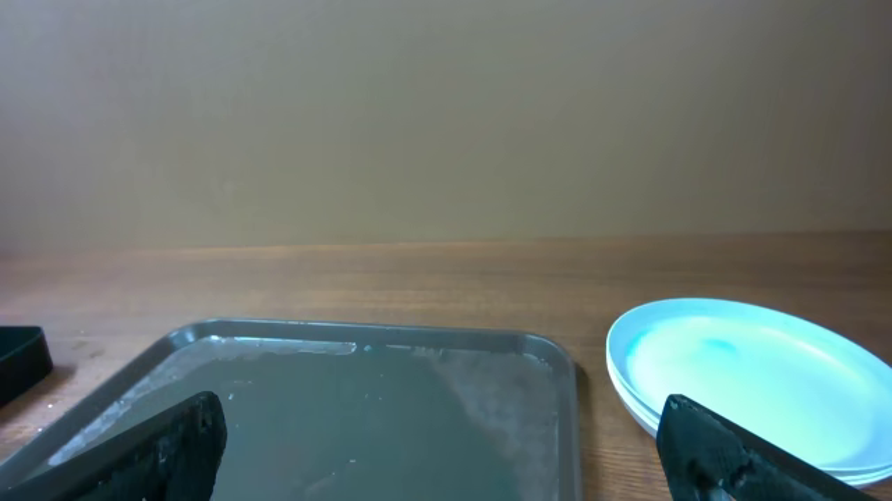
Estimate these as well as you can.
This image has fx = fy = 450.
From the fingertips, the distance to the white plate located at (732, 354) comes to 14 inches.
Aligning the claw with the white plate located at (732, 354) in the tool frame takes 9 inches right and 6 inches down.
